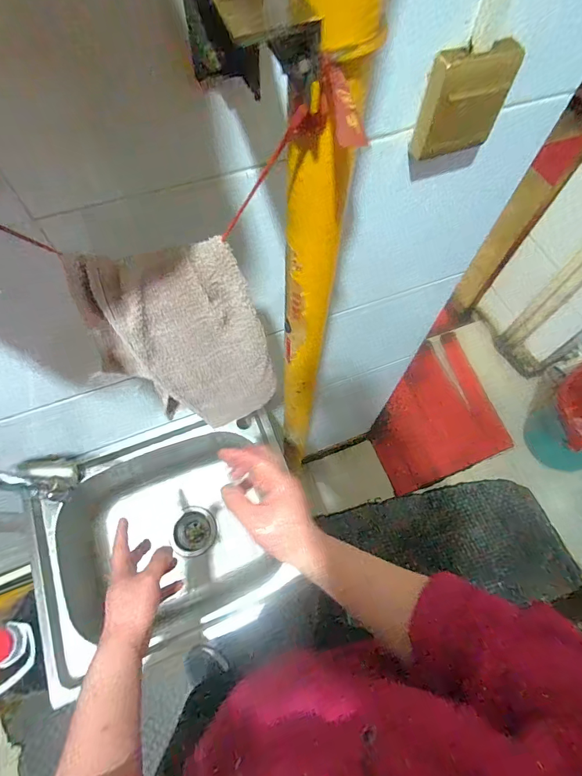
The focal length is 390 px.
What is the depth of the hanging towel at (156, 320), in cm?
39.2
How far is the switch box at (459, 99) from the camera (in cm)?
39.8
